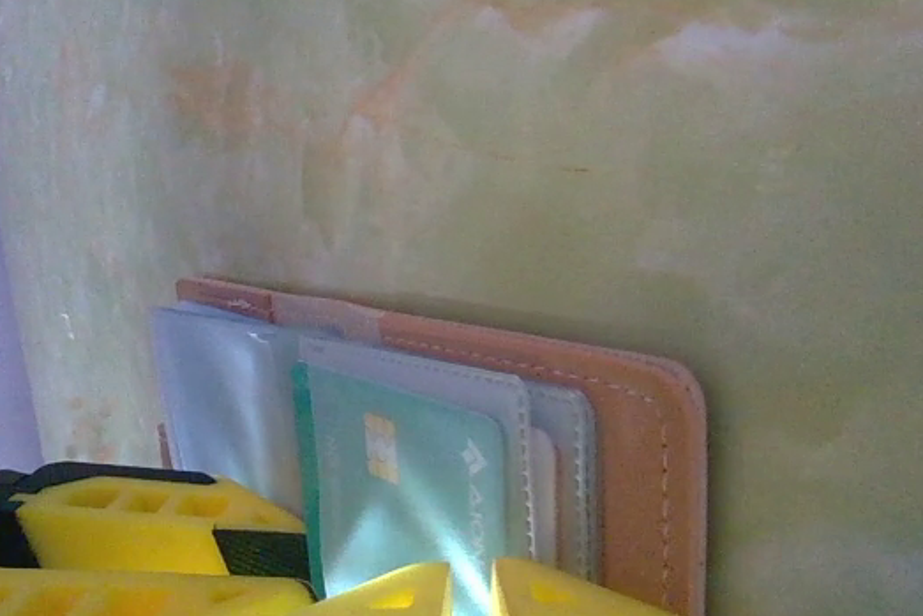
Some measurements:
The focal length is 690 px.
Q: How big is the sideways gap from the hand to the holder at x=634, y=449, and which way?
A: 1.9 cm right
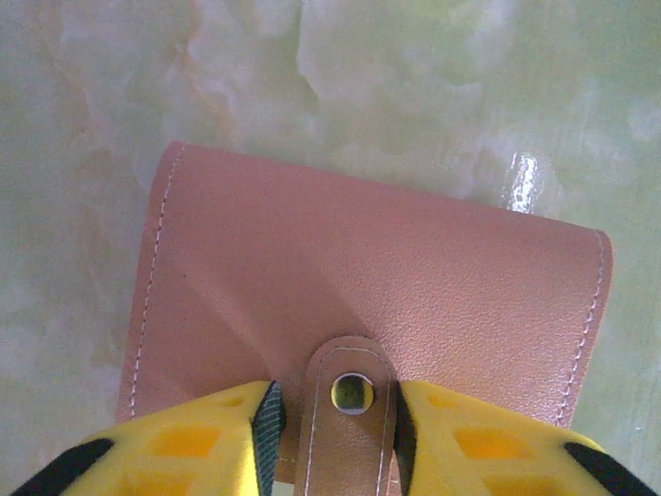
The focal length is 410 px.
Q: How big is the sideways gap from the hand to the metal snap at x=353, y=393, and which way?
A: 0.4 cm right
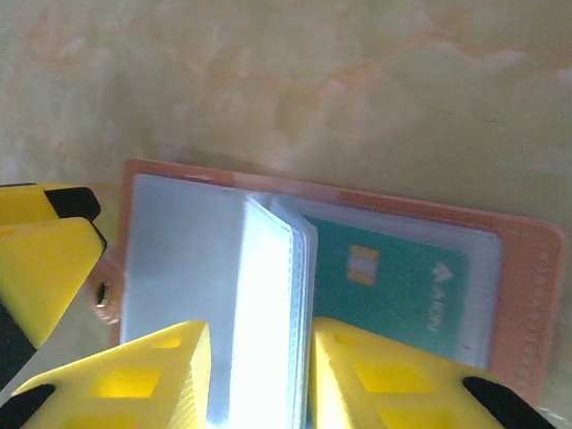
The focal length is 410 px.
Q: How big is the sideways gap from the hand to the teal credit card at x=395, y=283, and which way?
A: 3.9 cm right
